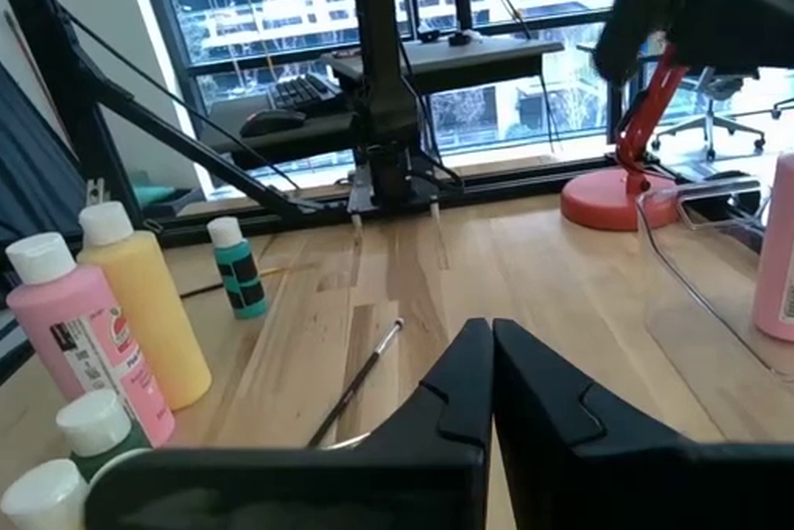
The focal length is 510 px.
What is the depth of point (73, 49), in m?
0.571
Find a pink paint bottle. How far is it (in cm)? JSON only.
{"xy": [63, 304], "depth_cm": 29.5}
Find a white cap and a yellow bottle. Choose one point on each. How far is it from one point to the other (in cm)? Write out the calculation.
White cap: pixel (42, 262), depth ≈ 29.2 cm
Yellow bottle: pixel (122, 250), depth ≈ 34.1 cm
Offset in the image plane ≈ 1.6 cm
Depth offset = 34.1 - 29.2 = 4.9 cm
Total distance = √(offset in the image plane² + depth offset²) = √(1.6² + 4.9²) = 5.2 cm
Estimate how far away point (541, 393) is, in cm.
7.0
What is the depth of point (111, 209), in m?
0.343
